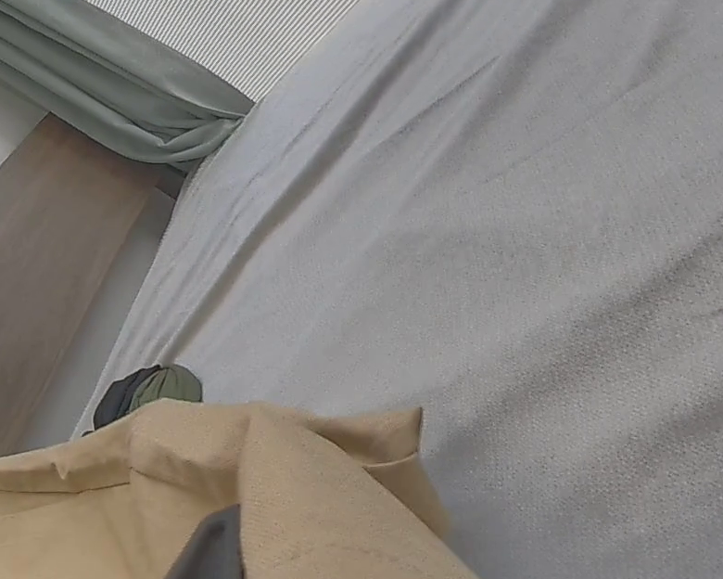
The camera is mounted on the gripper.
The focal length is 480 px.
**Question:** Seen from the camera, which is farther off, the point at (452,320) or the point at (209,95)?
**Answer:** point at (209,95)

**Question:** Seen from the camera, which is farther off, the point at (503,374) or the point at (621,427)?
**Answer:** point at (503,374)

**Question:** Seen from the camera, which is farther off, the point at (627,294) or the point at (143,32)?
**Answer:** point at (143,32)

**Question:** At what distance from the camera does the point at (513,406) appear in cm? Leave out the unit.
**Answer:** 23.1

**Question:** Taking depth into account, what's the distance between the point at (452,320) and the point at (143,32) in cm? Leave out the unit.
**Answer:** 129.0

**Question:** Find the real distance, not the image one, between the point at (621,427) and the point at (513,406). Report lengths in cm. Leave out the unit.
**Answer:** 5.5

